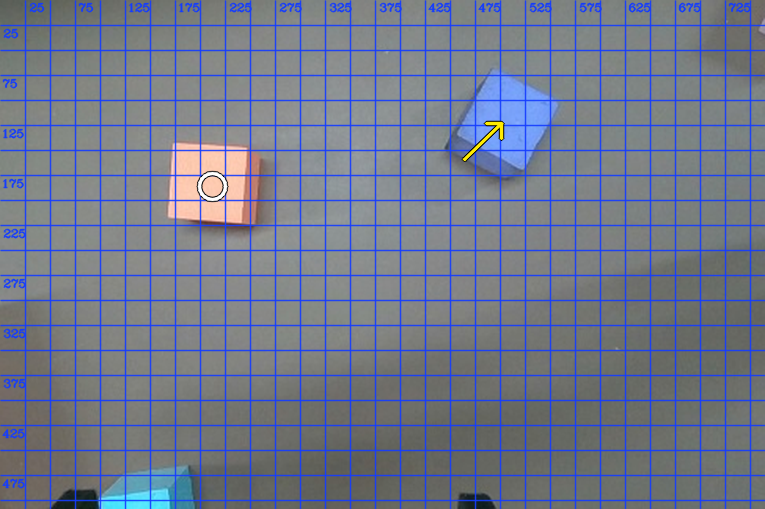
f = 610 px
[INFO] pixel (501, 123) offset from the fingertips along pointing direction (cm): 31.5
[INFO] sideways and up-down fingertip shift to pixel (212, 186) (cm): left by 7.4; up by 10.5
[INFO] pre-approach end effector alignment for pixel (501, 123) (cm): right by 15.0; up by 15.3
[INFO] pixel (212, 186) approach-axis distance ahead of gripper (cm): 32.6
